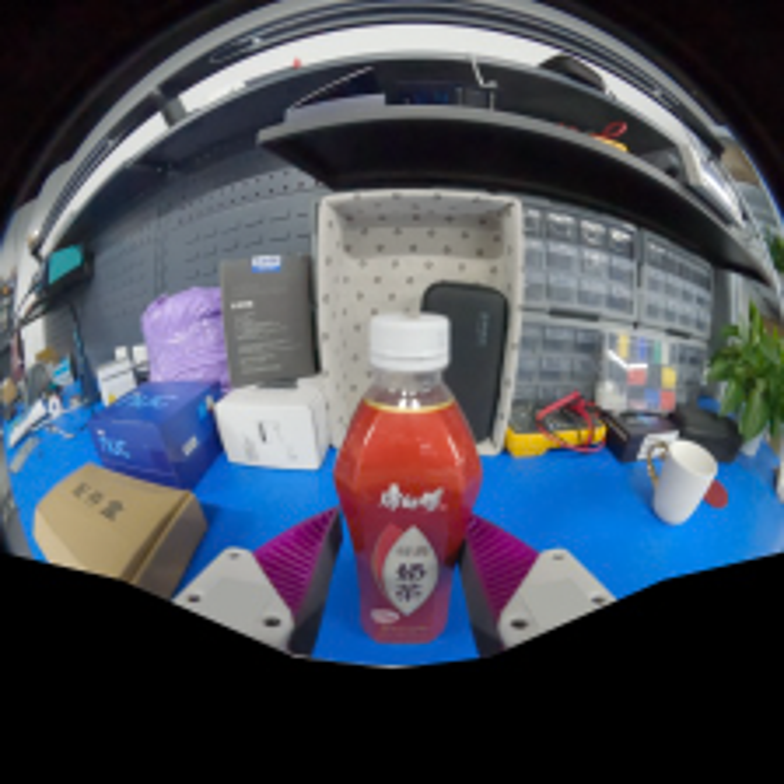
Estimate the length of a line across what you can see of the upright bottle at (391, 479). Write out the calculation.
True size ≈ 5.8 cm
Endpoints: (337, 479), (481, 479)
Size in the image = 481 − 337 = 144 px
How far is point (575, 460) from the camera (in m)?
0.393
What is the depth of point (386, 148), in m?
0.349
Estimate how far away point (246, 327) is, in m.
0.413
